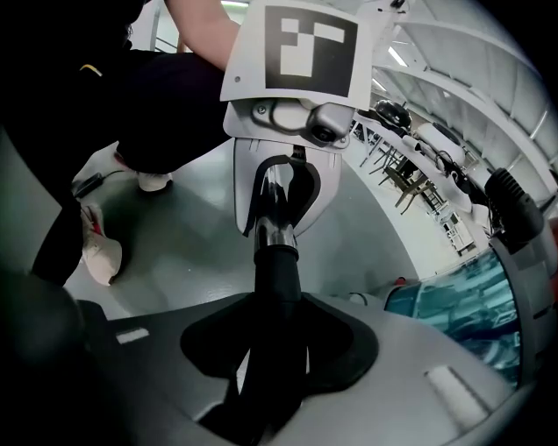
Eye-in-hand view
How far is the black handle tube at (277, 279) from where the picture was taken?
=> ~9.9 cm
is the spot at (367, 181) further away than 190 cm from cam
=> No
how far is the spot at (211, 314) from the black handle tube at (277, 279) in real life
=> ~5.4 cm
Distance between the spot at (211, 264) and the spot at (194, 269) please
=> ~4.0 cm
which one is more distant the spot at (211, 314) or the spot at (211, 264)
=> The spot at (211, 264)
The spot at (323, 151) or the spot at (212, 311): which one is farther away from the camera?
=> The spot at (323, 151)
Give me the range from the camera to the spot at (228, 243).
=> ~30.1 cm
